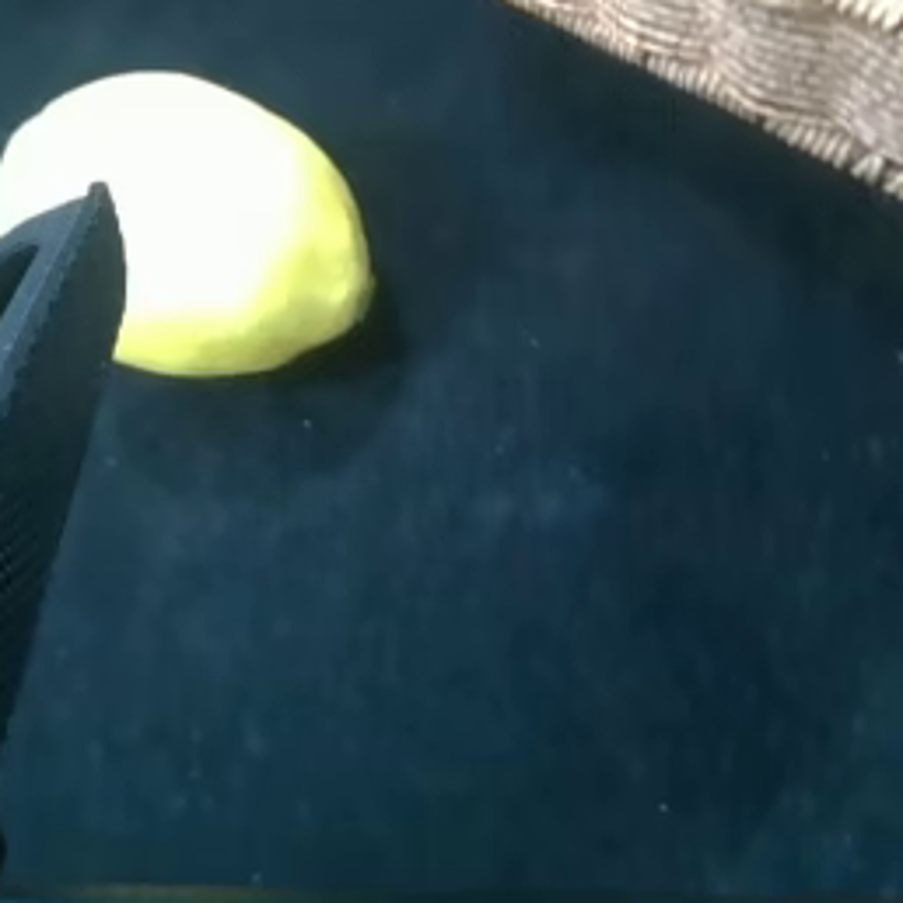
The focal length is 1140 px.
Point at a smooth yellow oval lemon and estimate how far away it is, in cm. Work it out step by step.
Location: (236, 208)
Opposite edges: (69, 93), (304, 348)
Span in the image = sqrt((304 - 69)^2 + (348 - 93)^2) = 347 px
Real span ≈ 7.8 cm
Distance from the camera = focal length * real span / span in the image = 1140 * 7.8 / 347 = 25.6 cm
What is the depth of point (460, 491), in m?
0.252
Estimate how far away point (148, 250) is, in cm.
23.5
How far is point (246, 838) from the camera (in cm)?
23.6
